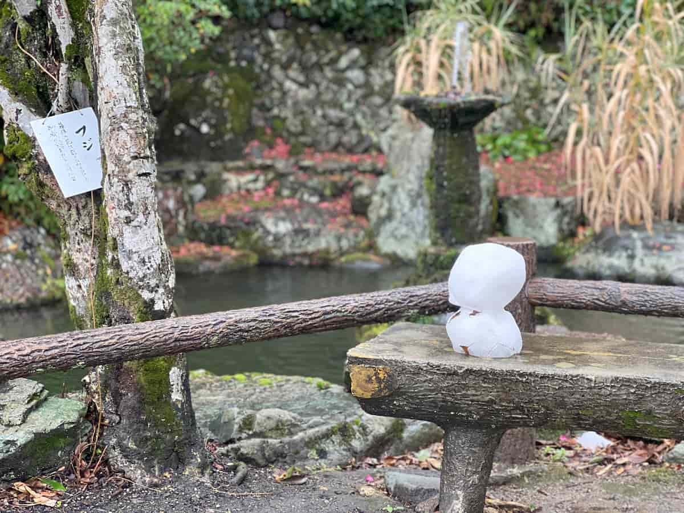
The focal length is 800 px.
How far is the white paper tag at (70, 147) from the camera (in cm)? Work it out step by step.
Edge pixels: (62, 113), (82, 194)
True size ≈ 30.4 cm
Size in the image = √((82 - 62)² + (194 - 113)²) = 83 px
Distance = focal length · true size / size in the image = 800 · 30.4 / 83 = 293.0 cm
